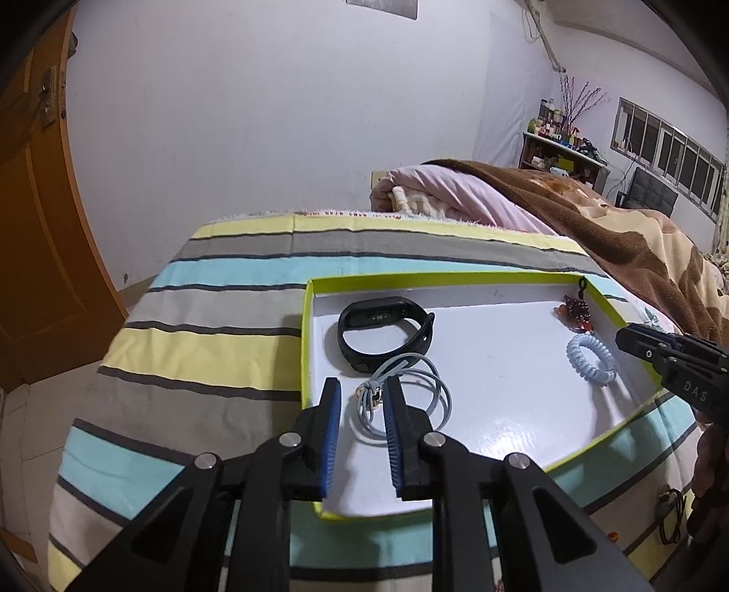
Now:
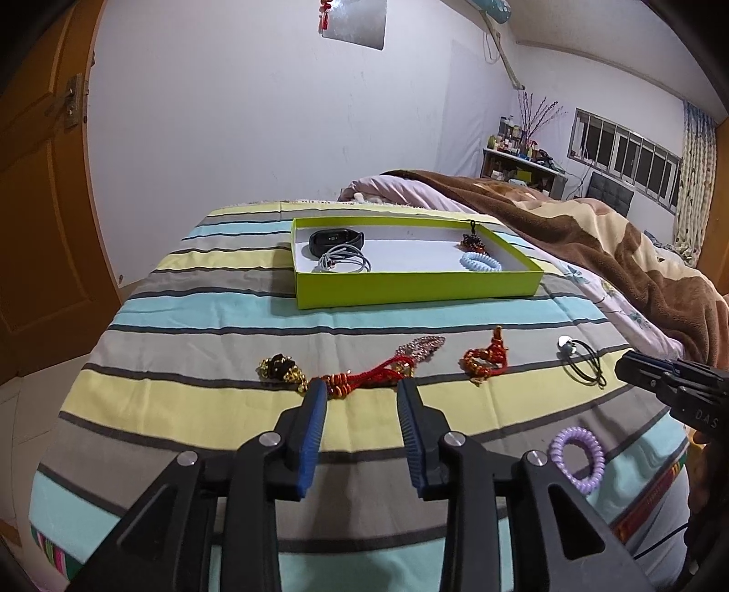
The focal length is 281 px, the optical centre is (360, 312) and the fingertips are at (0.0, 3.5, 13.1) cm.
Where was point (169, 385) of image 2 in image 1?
out of view
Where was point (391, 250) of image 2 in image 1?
[472, 326]
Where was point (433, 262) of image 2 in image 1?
[531, 349]
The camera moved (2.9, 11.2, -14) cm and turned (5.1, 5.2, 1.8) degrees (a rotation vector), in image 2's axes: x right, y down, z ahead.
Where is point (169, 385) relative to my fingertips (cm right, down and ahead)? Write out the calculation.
In image 1: out of view, so can't triangulate
Depth by eye ≈ 15.5 cm
Right of the camera ≈ -13.0 cm
Down from the camera ≈ 5.0 cm
Offset = (right, down, depth) − fingertips = (-13.0, 5.0, 15.5) − (0.0, 3.5, 13.1) = (-13.0, 1.5, 2.4) cm
Between the fingers? no
